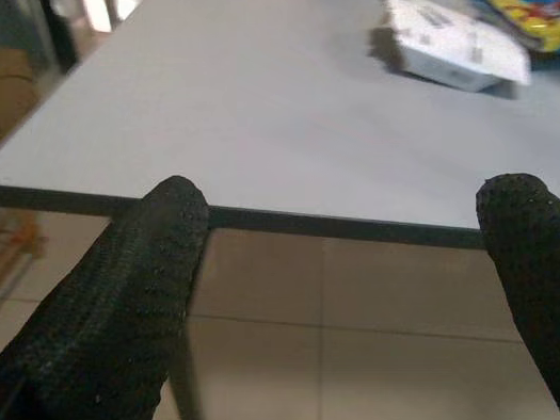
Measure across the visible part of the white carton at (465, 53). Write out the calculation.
Actual size: about 11.3 cm
Edges: (388, 25), (529, 76)
Size in the image = sqrt((529 - 388)^2 + (76 - 25)^2) = 150 px
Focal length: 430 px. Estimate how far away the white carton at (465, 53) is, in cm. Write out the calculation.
Distance from the camera = focal length * actual size / size in the image = 430 * 11.3 / 150 = 32.4 cm
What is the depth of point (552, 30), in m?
0.358
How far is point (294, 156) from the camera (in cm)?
25.6
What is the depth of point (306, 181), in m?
0.239
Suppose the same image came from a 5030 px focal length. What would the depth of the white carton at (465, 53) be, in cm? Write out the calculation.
Distance from the camera = focal length * actual size / size in the image = 5030 * 11.3 / 150 = 378.9 cm
